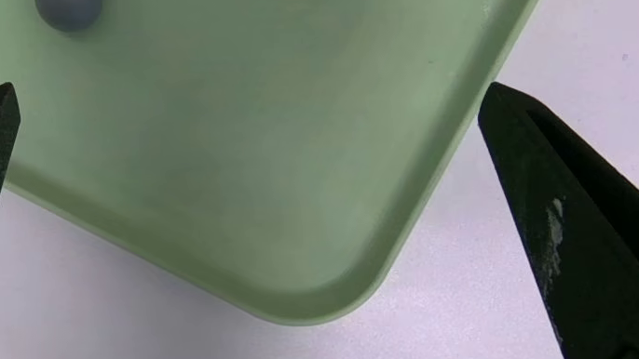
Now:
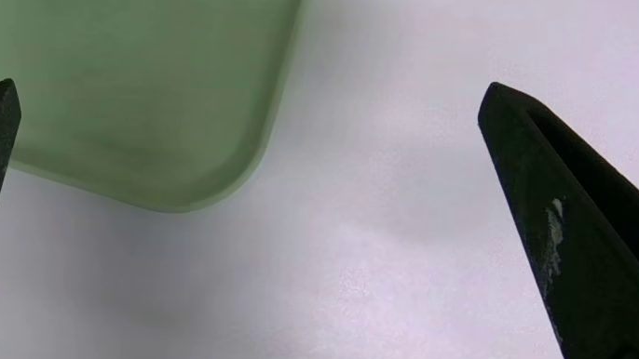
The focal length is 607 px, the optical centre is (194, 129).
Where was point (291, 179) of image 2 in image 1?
[391, 308]
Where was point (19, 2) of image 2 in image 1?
[160, 88]
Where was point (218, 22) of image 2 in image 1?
[353, 147]
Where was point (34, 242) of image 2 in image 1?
[128, 319]
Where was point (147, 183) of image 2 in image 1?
[251, 285]
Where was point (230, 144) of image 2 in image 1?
[340, 264]
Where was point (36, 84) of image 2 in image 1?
[161, 170]
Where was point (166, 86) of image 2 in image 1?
[289, 198]
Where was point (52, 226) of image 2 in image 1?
[149, 307]
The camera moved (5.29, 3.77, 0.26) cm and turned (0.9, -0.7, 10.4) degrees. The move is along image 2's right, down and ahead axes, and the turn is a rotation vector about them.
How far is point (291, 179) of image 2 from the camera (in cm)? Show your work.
In image 1: (391, 308)
Lens distortion: small
Without the rotation = (391, 308) rotated by (-0.9, 0.7, -10.4) degrees = (430, 280)
Shift in x = 430 - 291 = 139 px
Pixels from centre = 430 - 194 = 236 px
Depth = (focal length × move right - pixels from centre × move ahead) / shift = (607 × 5.29 - 236 × 0.26) / 139 = (3211.03 - 61.36) / 139 = 3149.67 / 139 = 22.7 cm
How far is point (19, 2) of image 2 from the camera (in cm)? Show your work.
In image 1: (160, 88)
Lens distortion: small
Without the rotation = (160, 88) rotated by (-0.9, 0.7, -10.4) degrees = (161, 104)
Shift in x = 161 - 19 = 142 px
Pixels from centre = 161 - 194 = -33 px
Depth = (focal length × move right - pixels from centre × move ahead) / shift = (607 × 5.29 - (-33) × 0.26) / 142 = (3211.03 - (-8.58)) / 142 = 3219.61 / 142 = 22.7 cm
